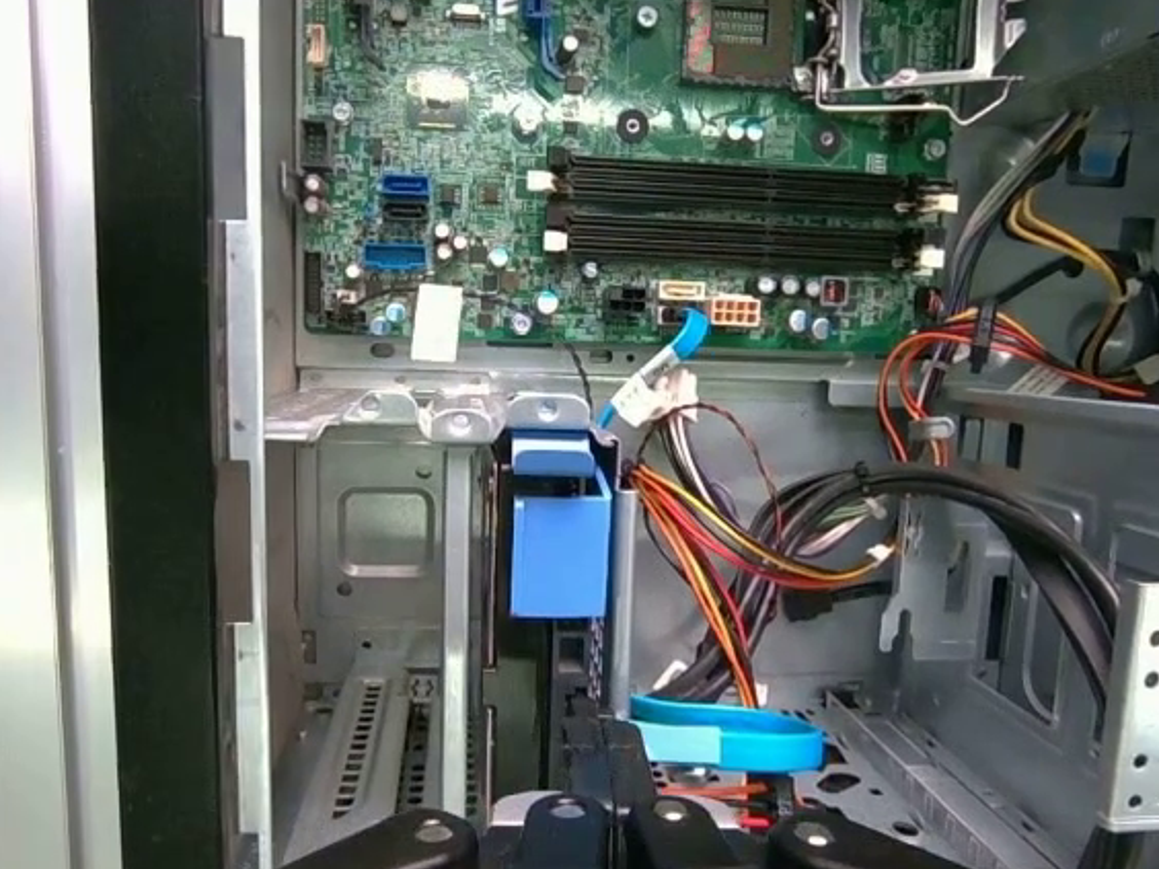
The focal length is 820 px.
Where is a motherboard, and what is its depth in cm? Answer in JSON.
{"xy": [568, 130], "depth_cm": 29.5}
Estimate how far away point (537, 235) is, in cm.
29.9
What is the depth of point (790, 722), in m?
0.191
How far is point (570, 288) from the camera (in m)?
0.303
